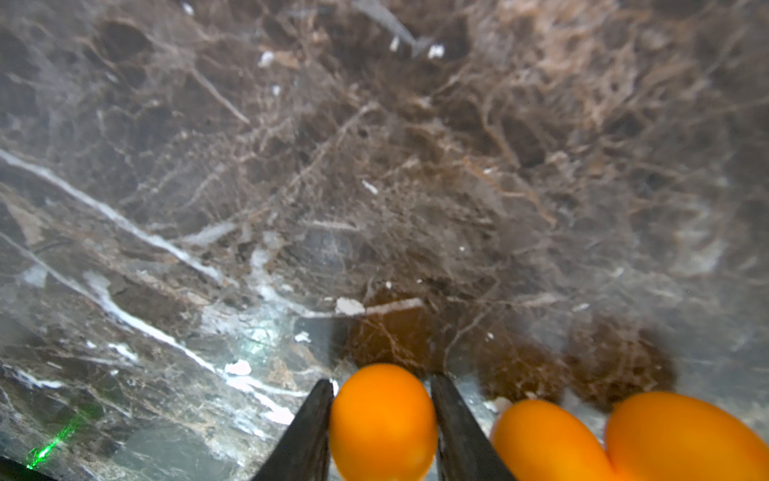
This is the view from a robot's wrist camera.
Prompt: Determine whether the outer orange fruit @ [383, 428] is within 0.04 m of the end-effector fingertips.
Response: Yep.

